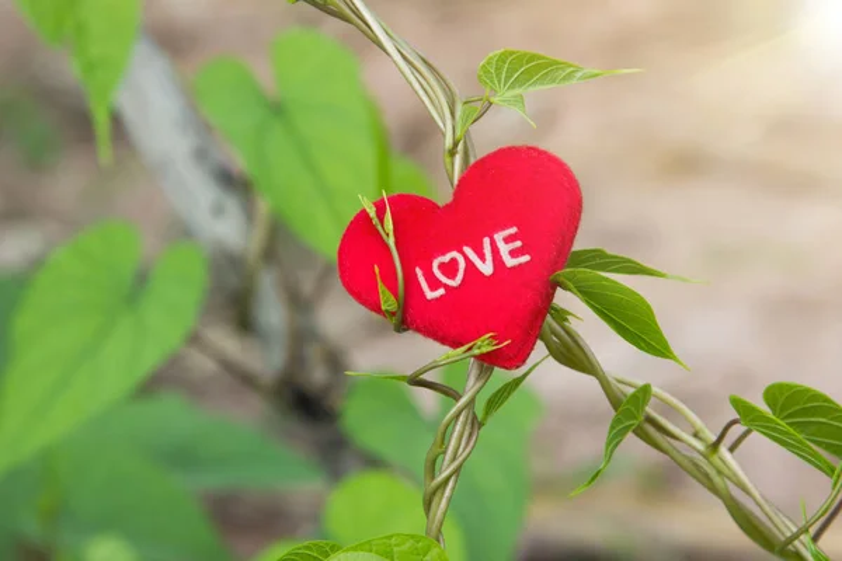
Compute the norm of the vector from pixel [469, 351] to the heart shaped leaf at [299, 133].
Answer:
23.8 cm.
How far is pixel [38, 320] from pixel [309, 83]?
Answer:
12.9 cm.
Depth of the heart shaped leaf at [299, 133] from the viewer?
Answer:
48.6 cm.
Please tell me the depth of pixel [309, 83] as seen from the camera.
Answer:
49.3 cm.
